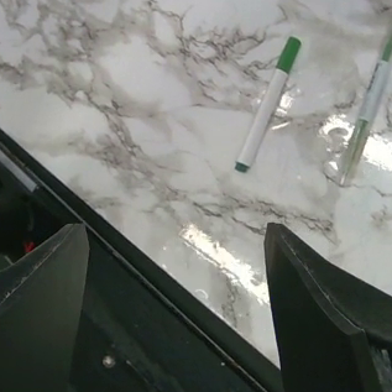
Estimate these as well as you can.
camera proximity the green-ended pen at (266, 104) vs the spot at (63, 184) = the green-ended pen at (266, 104)
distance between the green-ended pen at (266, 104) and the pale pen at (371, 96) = 3.4 inches
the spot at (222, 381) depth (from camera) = 15.9 inches
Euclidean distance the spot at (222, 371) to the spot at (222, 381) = 0.3 inches
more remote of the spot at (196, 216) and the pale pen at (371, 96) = the spot at (196, 216)
